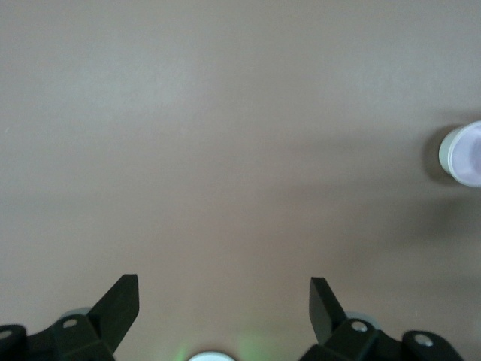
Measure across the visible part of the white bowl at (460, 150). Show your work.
Real size ~ 10.2 cm
Edge pixels: (459, 127), (459, 183)
Size in the image = 183 - 127 = 56 px
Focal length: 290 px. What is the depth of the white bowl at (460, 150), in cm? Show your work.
Distance = focal length * real size / size in the image = 290 * 10.2 / 56 = 52.8 cm
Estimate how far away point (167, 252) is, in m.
0.625
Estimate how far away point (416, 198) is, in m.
0.597
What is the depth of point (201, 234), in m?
0.615
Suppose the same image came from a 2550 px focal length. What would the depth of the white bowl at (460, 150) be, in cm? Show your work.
Distance = focal length * real size / size in the image = 2550 * 10.2 / 56 = 464.5 cm
